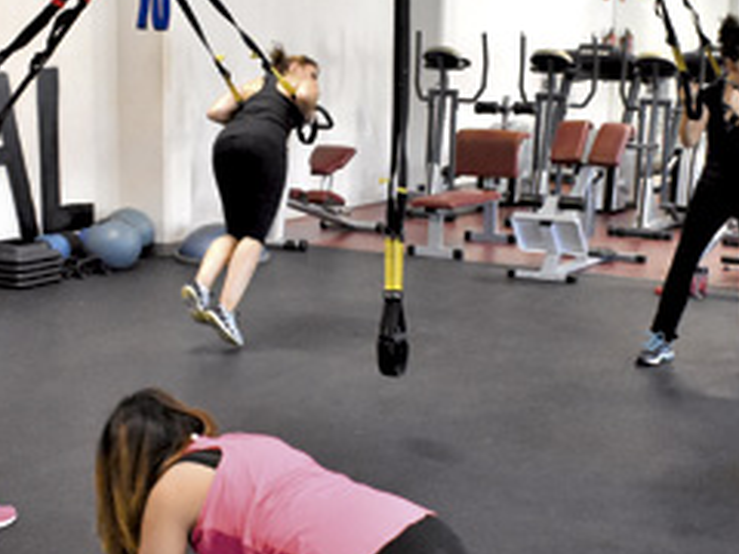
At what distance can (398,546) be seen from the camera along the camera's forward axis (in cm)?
209

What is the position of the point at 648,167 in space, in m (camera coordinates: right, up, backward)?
(1.78, 0.70, -8.94)

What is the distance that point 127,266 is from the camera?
7406 millimetres

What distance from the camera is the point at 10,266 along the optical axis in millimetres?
6744

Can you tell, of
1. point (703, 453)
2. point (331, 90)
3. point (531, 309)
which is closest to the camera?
point (703, 453)

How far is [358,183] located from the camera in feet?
32.8

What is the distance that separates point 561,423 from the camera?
4559mm

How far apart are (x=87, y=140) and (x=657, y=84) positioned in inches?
149

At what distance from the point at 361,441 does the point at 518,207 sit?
598 centimetres

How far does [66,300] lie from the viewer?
6.54m

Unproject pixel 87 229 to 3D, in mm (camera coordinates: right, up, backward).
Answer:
(-1483, 249, -7416)

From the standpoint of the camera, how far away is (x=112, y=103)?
25.6 ft

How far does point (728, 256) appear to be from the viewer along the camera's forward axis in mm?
8111

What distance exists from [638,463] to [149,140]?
432 cm

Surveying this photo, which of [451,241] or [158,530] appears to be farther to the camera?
[451,241]

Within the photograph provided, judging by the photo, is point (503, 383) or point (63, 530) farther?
point (503, 383)

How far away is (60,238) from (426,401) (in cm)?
302

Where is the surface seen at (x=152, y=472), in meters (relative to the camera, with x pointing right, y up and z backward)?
(-0.35, -0.31, -2.23)

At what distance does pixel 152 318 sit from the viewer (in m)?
6.16

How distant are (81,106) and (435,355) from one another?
3029 millimetres

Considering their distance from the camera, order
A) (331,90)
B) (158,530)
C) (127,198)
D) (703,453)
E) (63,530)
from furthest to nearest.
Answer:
(331,90)
(127,198)
(703,453)
(63,530)
(158,530)

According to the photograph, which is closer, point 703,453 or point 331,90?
point 703,453

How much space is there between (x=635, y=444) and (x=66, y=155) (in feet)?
13.8
